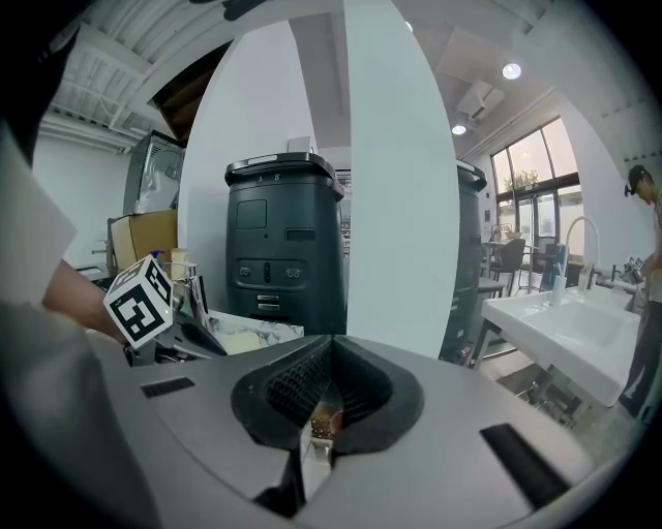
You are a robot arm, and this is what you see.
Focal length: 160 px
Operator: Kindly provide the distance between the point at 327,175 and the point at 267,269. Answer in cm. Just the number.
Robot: 47.5
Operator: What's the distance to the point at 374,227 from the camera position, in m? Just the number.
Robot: 0.260
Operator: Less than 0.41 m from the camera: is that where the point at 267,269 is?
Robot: Nope.
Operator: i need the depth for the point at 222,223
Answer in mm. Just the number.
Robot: 811
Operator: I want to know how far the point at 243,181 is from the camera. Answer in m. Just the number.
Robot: 0.605
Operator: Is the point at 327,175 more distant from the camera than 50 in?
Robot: Nope.
